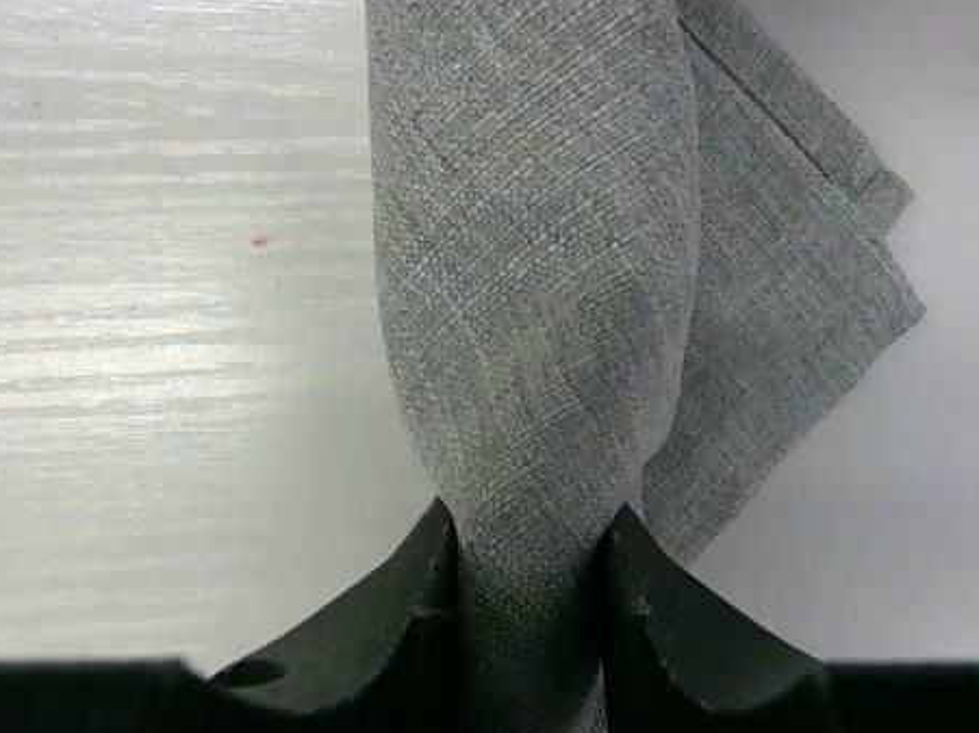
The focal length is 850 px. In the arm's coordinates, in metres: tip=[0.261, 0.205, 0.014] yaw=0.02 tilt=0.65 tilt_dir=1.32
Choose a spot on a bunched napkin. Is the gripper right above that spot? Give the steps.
Bunched napkin: pixel (532, 246)
Spot straight below the gripper: (529, 517)
Offset right in the image ≈ -0.003 m
Offset up in the image ≈ 0.048 m
Image right, in the arm's axes = (cos(yaw), sin(yaw)) = (cos(0.02), sin(0.02)) = (1.000, 0.020)
Image up, in the arm's axes = (-sin(yaw), cos(yaw)) = (-0.020, 1.000)
Move = offset right × image right + offset up × image up = -0.003 × (1.000, 0.020) + 0.048 × (-0.020, 1.000) = (-0.004, 0.048) m
Target = tip + move = (0.261, 0.205) + (-0.004, 0.048) = (0.257, 0.253) m
Distance to move = √((-0.004)² + 0.048²) = 0.048 m
Lined up (within 0.02 m)? 0.048 ≥ 0.02, so no
